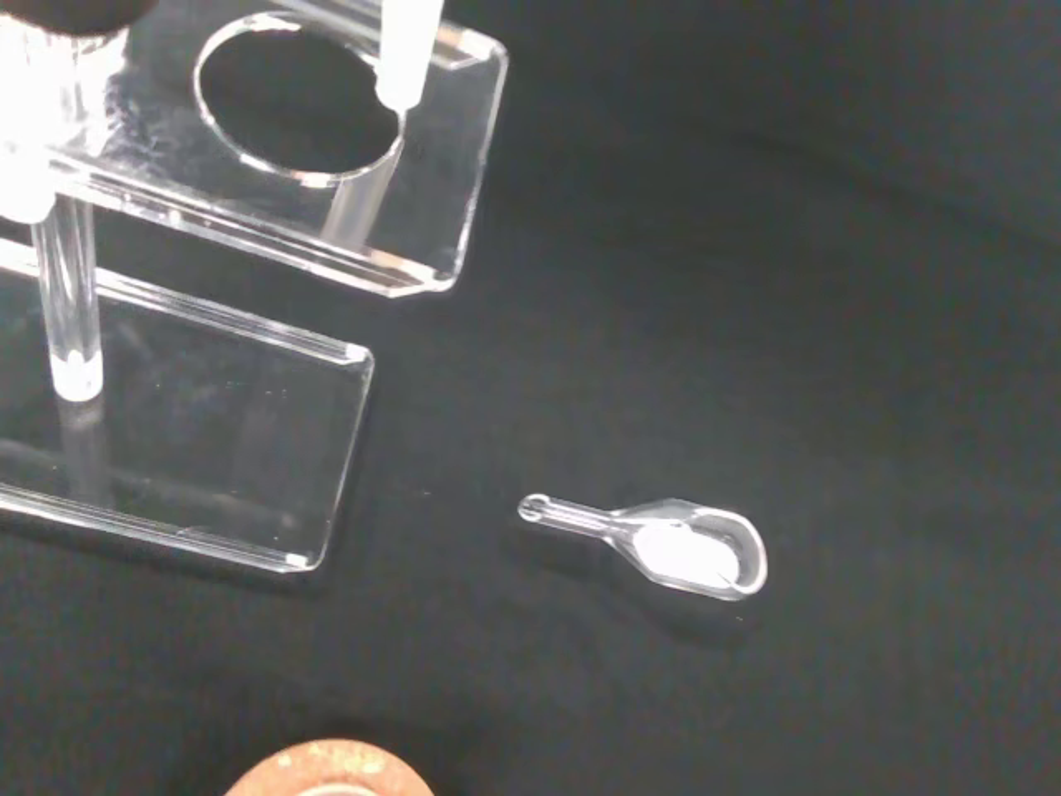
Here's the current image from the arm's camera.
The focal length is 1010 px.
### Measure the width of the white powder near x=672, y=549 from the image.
2.1 centimetres

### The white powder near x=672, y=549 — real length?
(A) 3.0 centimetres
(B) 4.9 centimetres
B

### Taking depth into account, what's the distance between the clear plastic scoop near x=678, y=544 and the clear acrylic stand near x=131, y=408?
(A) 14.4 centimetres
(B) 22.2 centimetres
B

